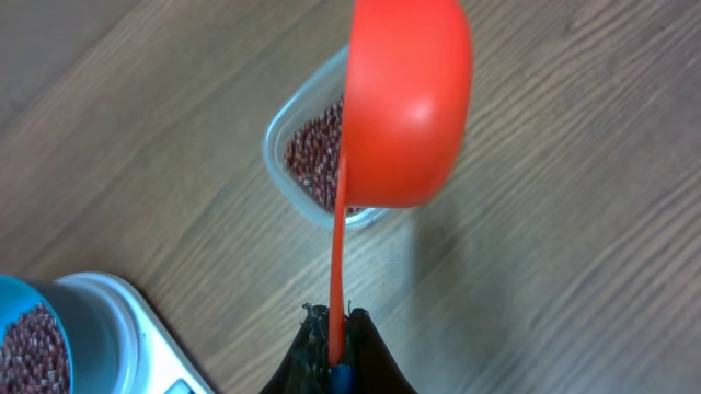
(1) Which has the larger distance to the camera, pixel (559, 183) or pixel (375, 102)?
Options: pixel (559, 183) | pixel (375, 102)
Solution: pixel (559, 183)
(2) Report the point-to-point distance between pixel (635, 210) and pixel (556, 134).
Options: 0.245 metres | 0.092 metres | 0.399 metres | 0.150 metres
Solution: 0.092 metres
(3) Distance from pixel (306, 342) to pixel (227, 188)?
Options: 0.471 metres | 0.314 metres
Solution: 0.314 metres
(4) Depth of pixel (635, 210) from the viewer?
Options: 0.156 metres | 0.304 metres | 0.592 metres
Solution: 0.304 metres
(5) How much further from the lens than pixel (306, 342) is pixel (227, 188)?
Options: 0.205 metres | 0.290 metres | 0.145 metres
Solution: 0.290 metres
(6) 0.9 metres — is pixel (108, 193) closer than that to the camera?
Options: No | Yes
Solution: Yes
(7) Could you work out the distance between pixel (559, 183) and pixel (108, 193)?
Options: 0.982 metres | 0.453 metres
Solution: 0.453 metres
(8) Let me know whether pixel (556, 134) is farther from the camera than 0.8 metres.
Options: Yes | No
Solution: No
